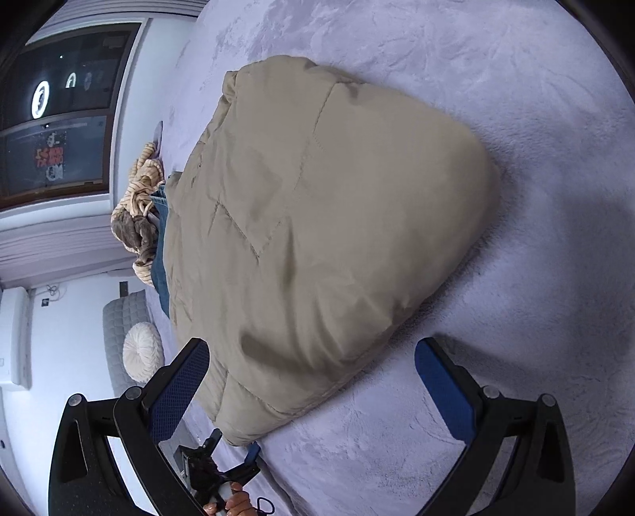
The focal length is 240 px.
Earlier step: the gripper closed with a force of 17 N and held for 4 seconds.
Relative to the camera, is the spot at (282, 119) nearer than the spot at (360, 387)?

yes

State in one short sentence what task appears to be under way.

A gripper appears to be folding or handling a tan padded item on a bed-like surface.

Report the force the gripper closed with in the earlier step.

17 N

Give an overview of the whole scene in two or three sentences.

The view is turned sideways and shows a puffy tan item lying on a plush, pale purple cover, with two black gripper jaws with dark blue pads reaching in. A hand holding another black device is visible near the bottom edge. In the background are a dark window, a bundle of fabric, a grey padded piece of furniture with a round white cushion, and white walls.

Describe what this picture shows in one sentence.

A folded tan padded item lies on a soft lavender surface, with black gripper jaws in the foreground and a room with a window behind.

